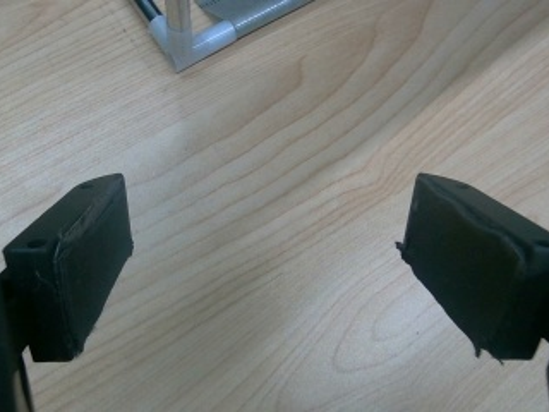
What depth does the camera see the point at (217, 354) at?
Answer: about 15.0cm
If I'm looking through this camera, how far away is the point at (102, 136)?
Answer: about 16.7cm
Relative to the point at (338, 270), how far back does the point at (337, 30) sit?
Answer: about 3.8cm
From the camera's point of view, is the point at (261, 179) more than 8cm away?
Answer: yes
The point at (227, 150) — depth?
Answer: about 17.5cm
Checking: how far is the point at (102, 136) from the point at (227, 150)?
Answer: about 5.9cm
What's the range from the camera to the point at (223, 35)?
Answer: about 18.2cm
